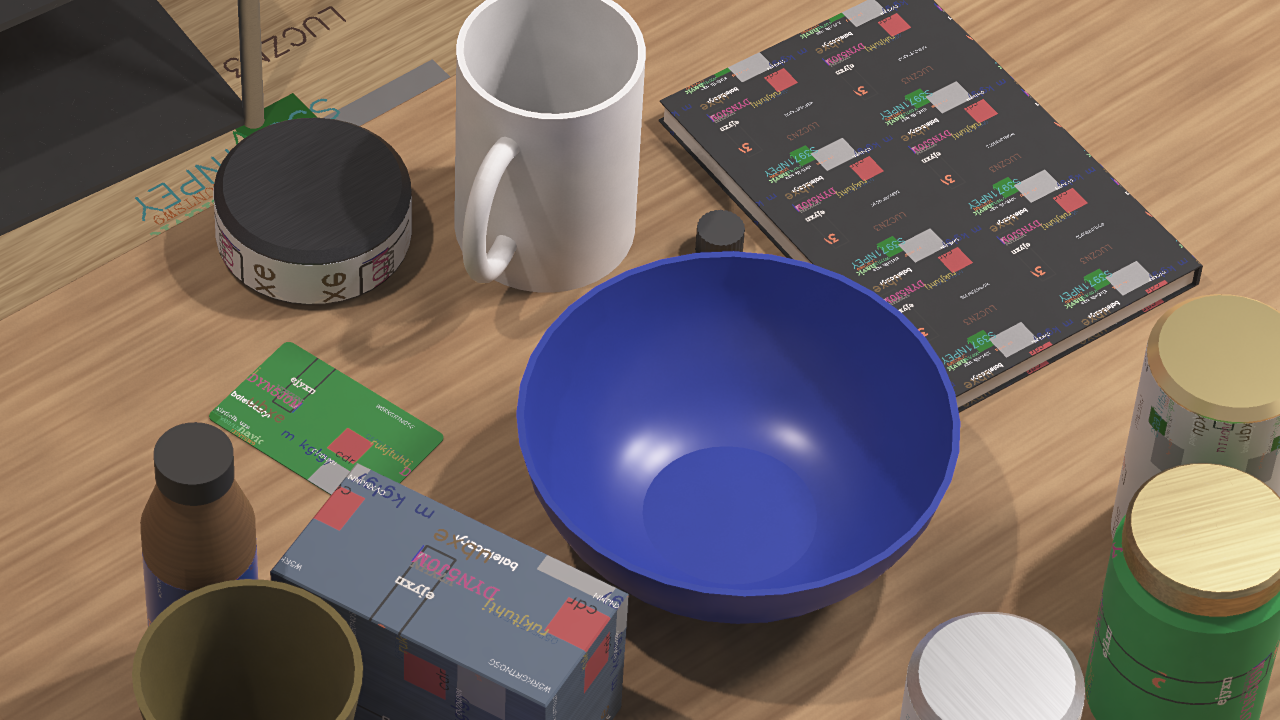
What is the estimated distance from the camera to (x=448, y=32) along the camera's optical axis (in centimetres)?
307.3

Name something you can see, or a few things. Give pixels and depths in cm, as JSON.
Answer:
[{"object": "mug", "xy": [540, 167], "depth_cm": 178.6}, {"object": "cap", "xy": [719, 232], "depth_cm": 185.4}]

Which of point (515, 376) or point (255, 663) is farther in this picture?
point (515, 376)

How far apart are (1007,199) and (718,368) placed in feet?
0.551

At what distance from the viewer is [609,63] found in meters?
1.833

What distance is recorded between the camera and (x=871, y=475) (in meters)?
1.770

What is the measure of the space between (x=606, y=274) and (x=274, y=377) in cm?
15.4

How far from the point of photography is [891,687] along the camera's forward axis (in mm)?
1720

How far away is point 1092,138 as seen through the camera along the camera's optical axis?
1.920 metres

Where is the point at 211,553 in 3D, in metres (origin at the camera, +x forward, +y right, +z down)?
(1.620, -0.162, 0.073)

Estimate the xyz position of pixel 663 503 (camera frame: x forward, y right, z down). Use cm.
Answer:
(177.1, 1.0, 5.9)

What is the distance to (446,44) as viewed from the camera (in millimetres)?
3065

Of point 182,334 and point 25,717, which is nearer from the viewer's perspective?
point 25,717

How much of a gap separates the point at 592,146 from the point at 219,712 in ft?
0.961

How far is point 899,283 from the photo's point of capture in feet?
6.041

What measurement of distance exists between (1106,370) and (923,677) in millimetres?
298

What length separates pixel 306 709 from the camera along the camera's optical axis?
1661 millimetres
